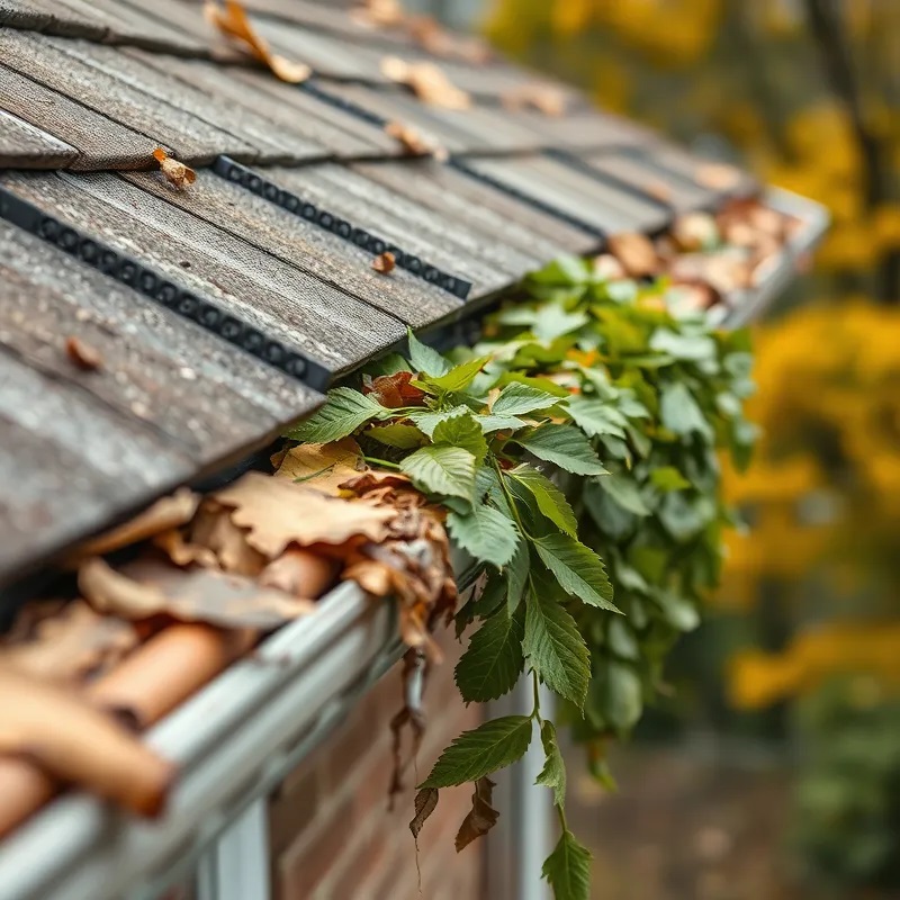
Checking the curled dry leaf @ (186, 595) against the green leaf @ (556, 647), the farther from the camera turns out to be the green leaf.
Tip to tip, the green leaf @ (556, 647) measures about 6.4 cm.
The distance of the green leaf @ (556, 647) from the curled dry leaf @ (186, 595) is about 22.6 cm.
